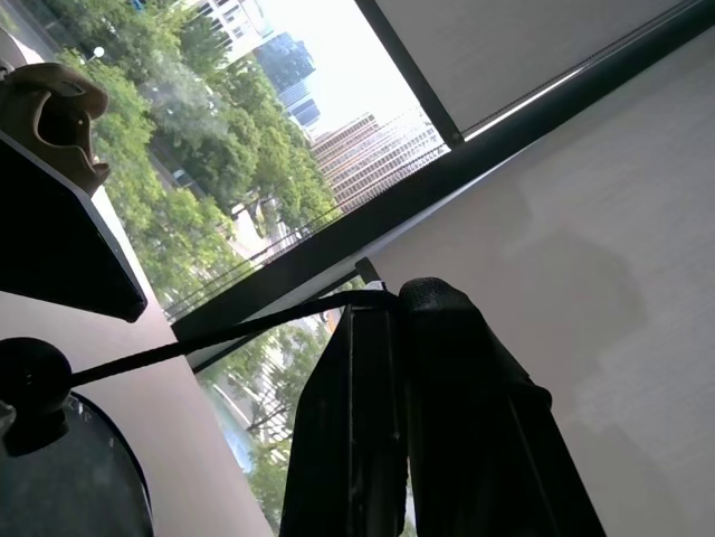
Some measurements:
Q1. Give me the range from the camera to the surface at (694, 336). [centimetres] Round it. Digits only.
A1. 55

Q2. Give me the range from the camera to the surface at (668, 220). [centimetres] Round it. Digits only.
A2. 56

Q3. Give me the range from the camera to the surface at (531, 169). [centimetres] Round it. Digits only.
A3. 61

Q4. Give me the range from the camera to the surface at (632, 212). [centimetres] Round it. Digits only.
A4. 57

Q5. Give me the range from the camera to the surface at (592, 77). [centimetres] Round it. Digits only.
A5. 59

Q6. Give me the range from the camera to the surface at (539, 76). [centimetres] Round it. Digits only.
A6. 61

